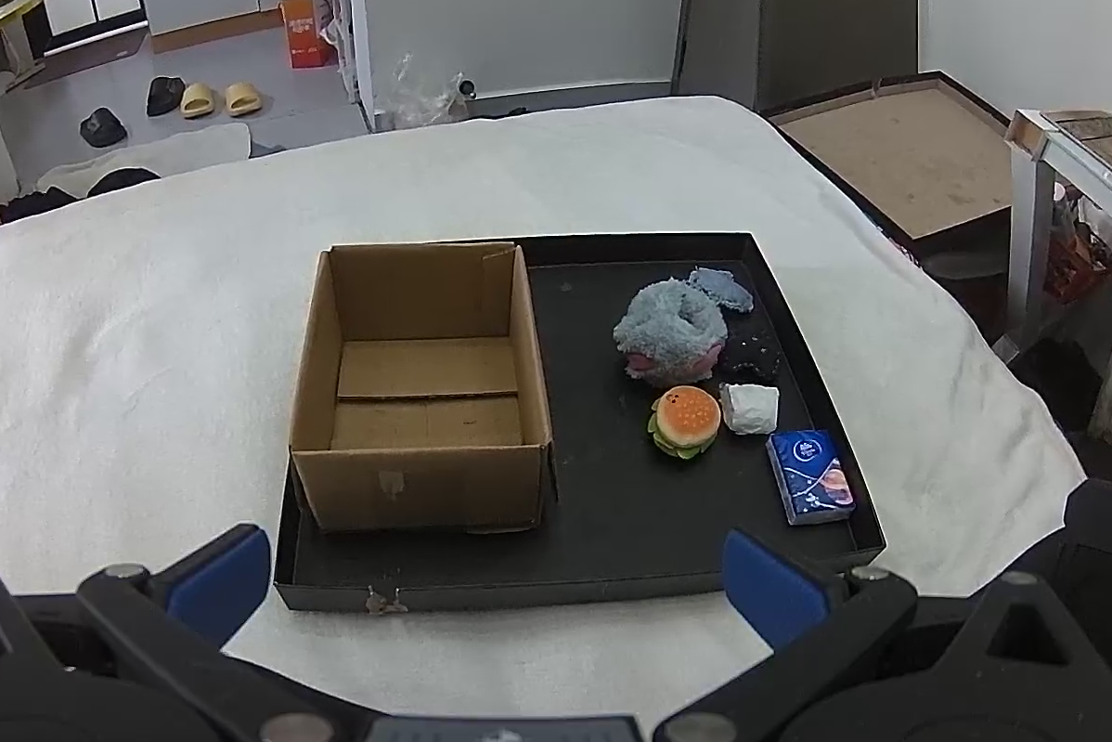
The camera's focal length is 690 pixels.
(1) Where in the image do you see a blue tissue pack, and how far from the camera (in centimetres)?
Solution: [811, 476], 44.8cm
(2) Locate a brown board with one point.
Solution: [916, 165]
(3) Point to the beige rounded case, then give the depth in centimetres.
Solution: No beige rounded case in this image.
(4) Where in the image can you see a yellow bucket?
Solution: No yellow bucket visible.
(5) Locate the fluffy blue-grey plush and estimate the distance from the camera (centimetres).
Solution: [670, 332], 49.1cm
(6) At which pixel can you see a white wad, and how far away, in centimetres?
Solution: [751, 409], 48.3cm
